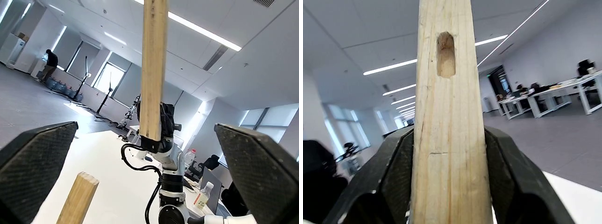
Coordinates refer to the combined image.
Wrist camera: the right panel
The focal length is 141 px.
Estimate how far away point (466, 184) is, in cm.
6.8
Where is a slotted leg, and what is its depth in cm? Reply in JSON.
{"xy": [448, 93], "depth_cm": 8.4}
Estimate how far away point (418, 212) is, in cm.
6.4
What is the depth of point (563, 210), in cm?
4.9
